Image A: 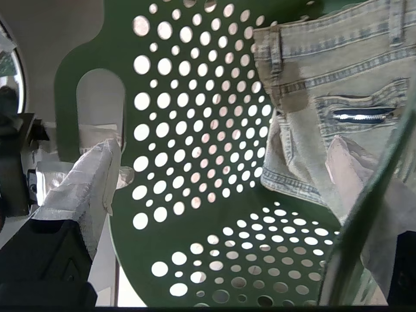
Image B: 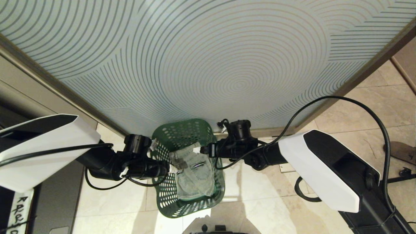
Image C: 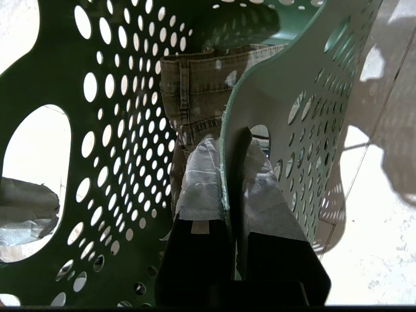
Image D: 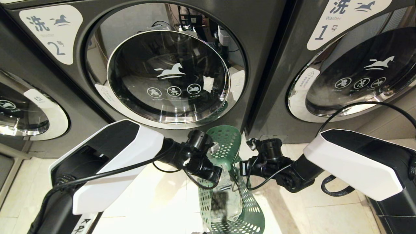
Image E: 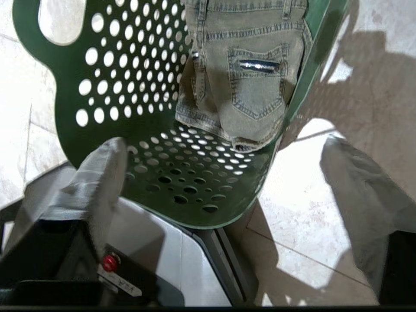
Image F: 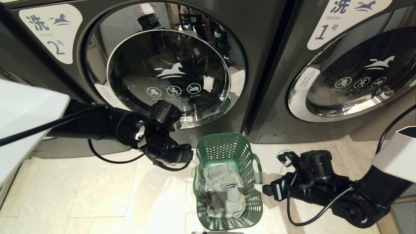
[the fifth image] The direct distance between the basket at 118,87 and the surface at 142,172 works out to 13.6 cm.
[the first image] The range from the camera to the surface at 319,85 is 37.5 cm.
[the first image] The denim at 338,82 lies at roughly 36.2 cm from the camera.
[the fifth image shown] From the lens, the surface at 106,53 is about 36.6 cm away.
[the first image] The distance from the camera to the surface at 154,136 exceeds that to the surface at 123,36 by 5.4 cm.
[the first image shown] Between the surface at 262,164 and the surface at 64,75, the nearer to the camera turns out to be the surface at 64,75.
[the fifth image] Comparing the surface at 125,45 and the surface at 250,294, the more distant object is the surface at 250,294.
